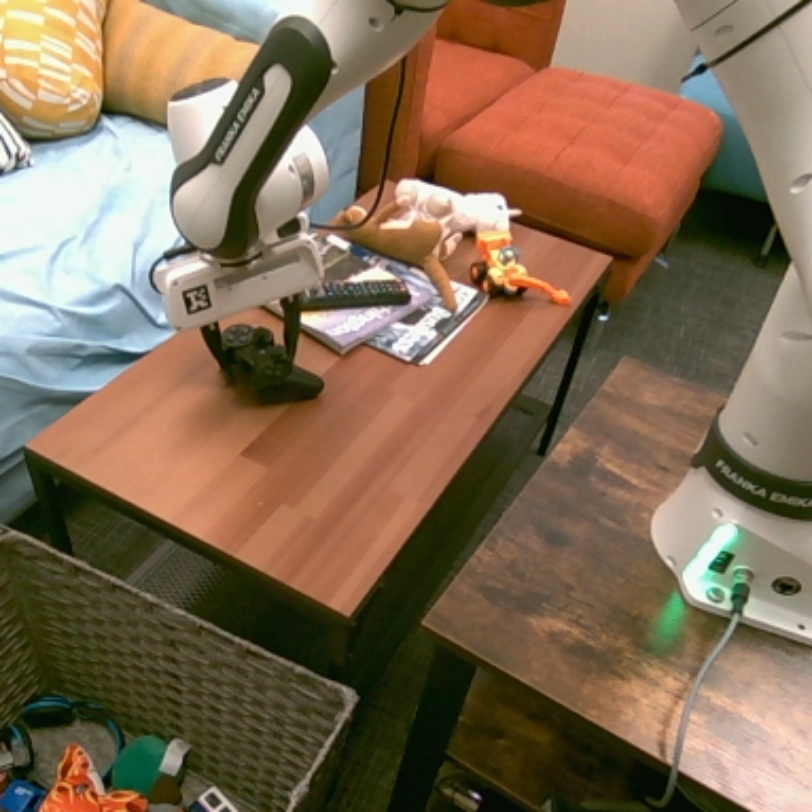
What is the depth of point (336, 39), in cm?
65.6
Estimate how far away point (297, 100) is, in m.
0.682
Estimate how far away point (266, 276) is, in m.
0.998
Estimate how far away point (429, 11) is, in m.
0.653
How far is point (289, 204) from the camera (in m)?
0.829
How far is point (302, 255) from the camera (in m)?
1.001
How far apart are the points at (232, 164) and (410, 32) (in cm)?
18.7
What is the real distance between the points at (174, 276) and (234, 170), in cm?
22.8
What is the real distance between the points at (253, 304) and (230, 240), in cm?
21.8
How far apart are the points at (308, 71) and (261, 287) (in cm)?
35.7
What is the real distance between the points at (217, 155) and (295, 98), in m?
0.101
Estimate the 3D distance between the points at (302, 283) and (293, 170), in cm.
20.8
